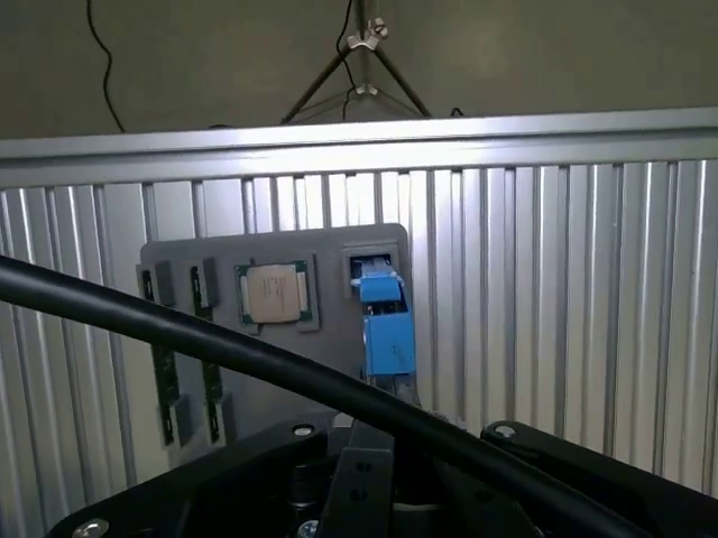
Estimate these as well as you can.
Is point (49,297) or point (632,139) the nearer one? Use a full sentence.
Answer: Looking at point (49,297) and point (632,139), the camera sits closer to point (49,297).
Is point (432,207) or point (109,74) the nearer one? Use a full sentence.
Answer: Looking at point (432,207) and point (109,74), the camera sits closer to point (432,207).
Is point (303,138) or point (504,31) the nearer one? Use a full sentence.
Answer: Looking at point (303,138) and point (504,31), the camera sits closer to point (303,138).
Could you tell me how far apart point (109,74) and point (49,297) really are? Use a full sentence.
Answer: In the real scene, point (109,74) and point (49,297) are separated by 137.0cm, point to point.
